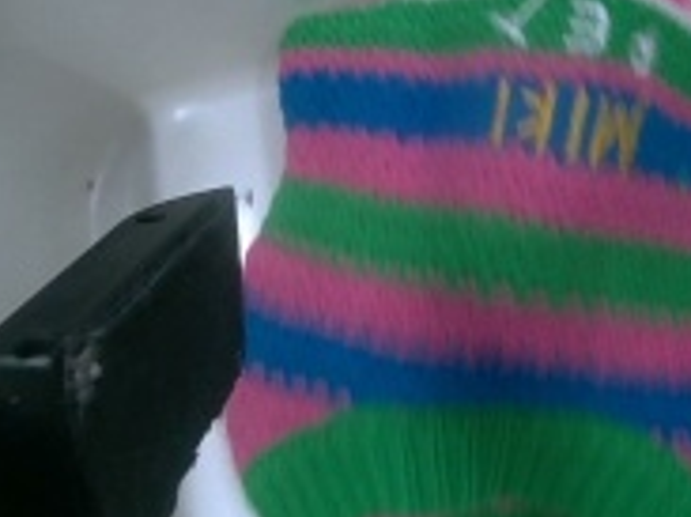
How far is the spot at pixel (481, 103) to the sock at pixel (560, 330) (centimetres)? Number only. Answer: 5.0
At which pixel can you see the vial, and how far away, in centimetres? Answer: Not in this picture
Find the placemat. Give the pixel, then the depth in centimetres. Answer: Not found
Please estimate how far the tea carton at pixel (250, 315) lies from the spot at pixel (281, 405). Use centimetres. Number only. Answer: No tea carton in view
